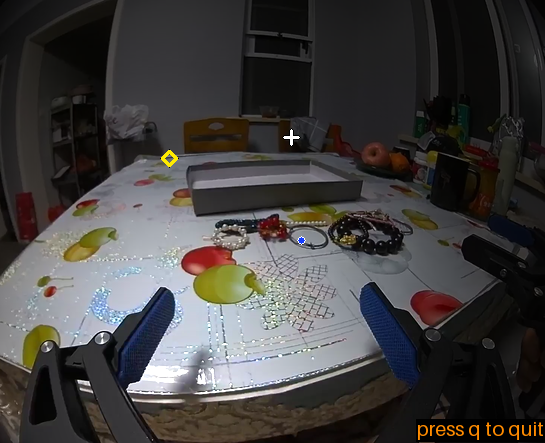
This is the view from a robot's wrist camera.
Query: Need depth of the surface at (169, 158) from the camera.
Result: Looks like 73.5 cm.
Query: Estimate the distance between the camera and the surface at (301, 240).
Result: It's about 26.1 cm away.
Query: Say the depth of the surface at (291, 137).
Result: Maybe 137.7 cm.
